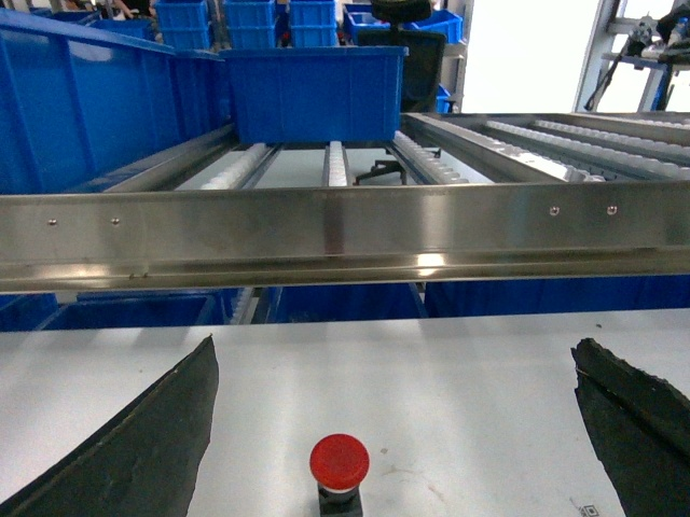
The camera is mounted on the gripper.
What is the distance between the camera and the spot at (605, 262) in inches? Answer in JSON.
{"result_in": 17.1}
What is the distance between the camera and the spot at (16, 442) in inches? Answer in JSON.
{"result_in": 14.5}
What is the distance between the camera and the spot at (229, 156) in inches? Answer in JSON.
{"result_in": 32.8}
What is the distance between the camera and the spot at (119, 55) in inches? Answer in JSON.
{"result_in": 22.3}
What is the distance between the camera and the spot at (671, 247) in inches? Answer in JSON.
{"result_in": 17.1}
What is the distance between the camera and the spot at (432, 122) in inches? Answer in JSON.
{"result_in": 40.4}
